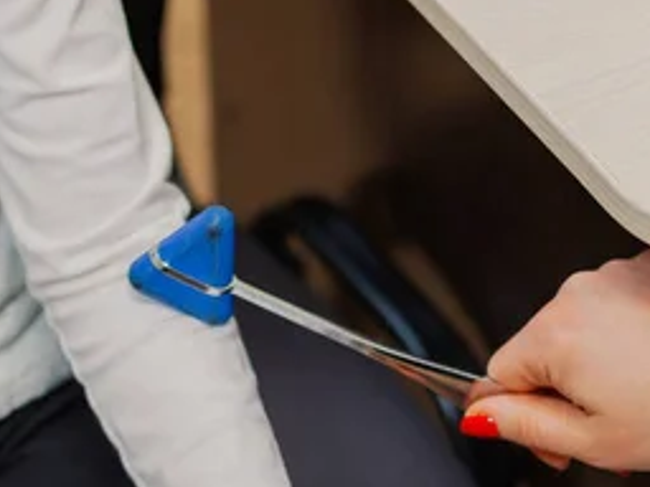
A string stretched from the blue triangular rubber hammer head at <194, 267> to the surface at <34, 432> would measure seventeen centimetres.
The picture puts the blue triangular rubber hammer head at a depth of one hundred forty-four centimetres.
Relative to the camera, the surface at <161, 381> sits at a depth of one hundred forty-six centimetres.
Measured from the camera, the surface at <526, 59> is one hundred thirty-three centimetres away.
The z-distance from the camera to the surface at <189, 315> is one hundred forty-six centimetres.
